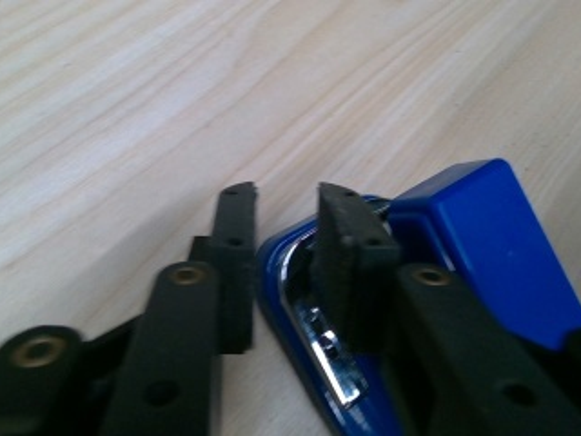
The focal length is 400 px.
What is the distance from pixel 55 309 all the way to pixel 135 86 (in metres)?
0.07

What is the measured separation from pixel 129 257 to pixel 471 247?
0.299 ft

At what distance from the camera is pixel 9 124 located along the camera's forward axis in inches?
4.37

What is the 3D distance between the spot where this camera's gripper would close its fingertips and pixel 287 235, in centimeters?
0.6

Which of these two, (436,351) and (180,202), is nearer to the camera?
(436,351)

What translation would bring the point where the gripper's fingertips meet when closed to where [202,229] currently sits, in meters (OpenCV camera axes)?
(-0.029, 0.002, 0.010)

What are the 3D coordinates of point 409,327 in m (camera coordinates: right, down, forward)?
(0.020, 0.019, 0.070)

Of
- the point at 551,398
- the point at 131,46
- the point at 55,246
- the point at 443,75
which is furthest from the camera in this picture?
the point at 443,75

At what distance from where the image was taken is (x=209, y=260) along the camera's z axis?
0.254ft

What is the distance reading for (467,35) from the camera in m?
0.18

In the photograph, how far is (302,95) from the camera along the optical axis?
0.483 feet

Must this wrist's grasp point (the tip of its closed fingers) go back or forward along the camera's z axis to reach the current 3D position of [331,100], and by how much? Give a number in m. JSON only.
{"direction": "forward", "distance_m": 0.039}

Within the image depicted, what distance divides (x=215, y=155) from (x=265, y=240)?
0.04 meters

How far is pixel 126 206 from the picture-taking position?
116 millimetres

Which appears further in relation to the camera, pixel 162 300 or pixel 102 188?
pixel 102 188

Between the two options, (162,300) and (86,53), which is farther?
(86,53)

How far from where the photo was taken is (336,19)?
0.16m

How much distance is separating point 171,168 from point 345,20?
9.7 centimetres

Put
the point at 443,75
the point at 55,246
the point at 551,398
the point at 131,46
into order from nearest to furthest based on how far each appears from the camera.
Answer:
the point at 551,398, the point at 55,246, the point at 131,46, the point at 443,75

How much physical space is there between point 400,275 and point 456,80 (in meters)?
0.13

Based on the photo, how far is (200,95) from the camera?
134 millimetres

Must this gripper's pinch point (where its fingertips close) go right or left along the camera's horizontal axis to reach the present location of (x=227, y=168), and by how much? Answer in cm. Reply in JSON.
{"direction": "left", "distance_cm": 2.2}

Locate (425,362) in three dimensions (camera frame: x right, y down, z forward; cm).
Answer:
(2.1, 2.3, 6.4)

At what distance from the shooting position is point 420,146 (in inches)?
6.24

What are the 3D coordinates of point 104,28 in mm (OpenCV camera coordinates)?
(-63, -65, 129)

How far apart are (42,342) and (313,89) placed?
0.402ft

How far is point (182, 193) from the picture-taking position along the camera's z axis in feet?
0.40
